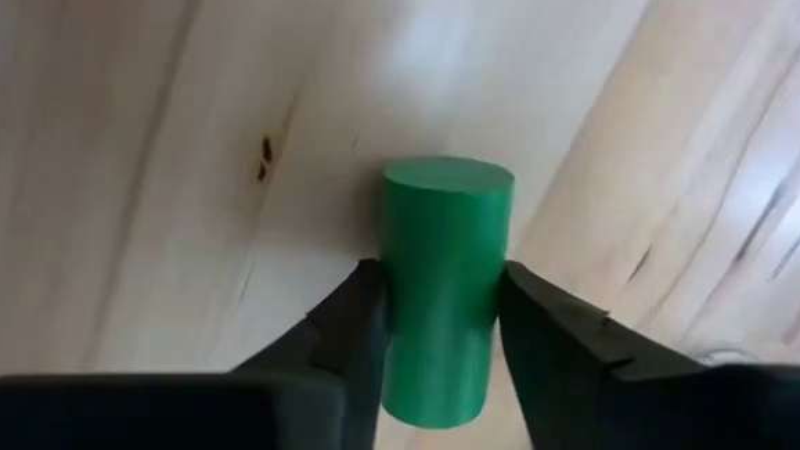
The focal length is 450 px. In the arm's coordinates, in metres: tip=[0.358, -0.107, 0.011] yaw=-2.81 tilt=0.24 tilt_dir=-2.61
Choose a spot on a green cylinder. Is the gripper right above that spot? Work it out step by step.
Green cylinder: at (446, 193)
Going straight down, the gripper lands at: (446, 281)
Gap right in the picture: about -0.006 m
Gap up in the picture: about 0.026 m
Picture right, in the arm's axes = (cos(yaw), sin(yaw)) = (cos(-2.81), sin(-2.81)) = (-0.946, -0.326)
Picture up, in the arm's axes = (-sin(yaw), cos(yaw)) = (0.326, -0.946)
Move = gap right * picture right + gap up * picture up = -0.006 * (-0.946, -0.326) + 0.026 * (0.326, -0.946) = (0.014, -0.023) m
Target = tip + move = (0.358, -0.107) + (0.014, -0.023) = (0.372, -0.130) m
Distance to move = sqrt(0.014^2 + (-0.023)^2) = 0.027 m
Lined up (within 0.02 m)? 0.027 >= 0.02, so no
